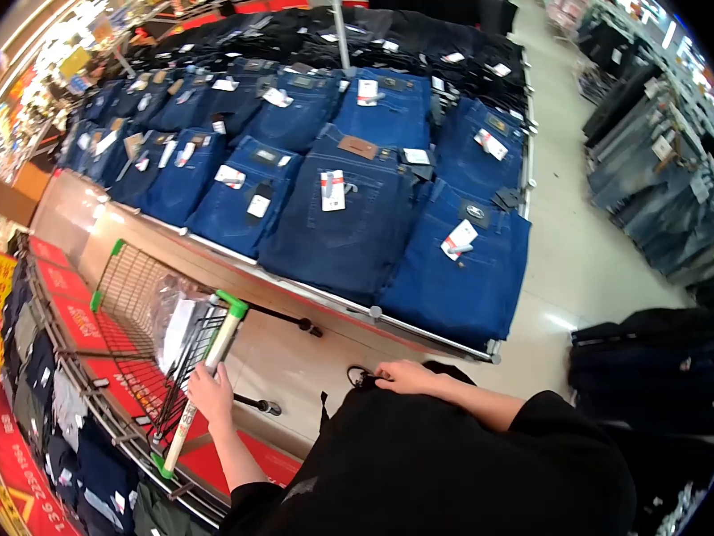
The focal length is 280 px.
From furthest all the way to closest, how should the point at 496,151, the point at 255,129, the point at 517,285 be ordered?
1. the point at 255,129
2. the point at 496,151
3. the point at 517,285

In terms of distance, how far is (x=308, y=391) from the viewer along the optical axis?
1.23 meters

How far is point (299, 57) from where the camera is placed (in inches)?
33.73

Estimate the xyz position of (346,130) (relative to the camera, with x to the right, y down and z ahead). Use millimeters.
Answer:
(-25, -379, 689)

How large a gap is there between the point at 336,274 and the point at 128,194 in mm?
888

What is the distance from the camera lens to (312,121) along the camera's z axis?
0.72 metres

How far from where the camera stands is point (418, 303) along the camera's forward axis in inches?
22.52

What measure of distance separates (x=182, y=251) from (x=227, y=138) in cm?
99.8

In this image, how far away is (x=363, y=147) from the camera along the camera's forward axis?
61.1 centimetres

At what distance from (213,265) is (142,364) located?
0.89 metres

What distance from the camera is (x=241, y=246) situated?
66.8cm

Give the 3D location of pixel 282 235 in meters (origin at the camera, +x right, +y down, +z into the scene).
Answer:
(-0.172, -0.077, 0.614)

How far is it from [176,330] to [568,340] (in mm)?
1923

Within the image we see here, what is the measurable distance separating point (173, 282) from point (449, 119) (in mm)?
1159

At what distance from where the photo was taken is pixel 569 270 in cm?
140.2

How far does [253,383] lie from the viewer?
1.25 m

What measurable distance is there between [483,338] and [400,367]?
208 mm

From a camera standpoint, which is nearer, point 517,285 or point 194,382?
point 194,382

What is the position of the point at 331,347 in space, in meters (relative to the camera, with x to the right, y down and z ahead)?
(-0.126, 0.392, 1.313)

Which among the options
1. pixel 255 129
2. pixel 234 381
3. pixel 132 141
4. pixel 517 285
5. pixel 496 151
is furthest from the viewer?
pixel 234 381

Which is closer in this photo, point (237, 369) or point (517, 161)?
point (517, 161)

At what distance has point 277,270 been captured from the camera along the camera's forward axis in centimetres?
61.1

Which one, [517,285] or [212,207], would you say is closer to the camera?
[517,285]
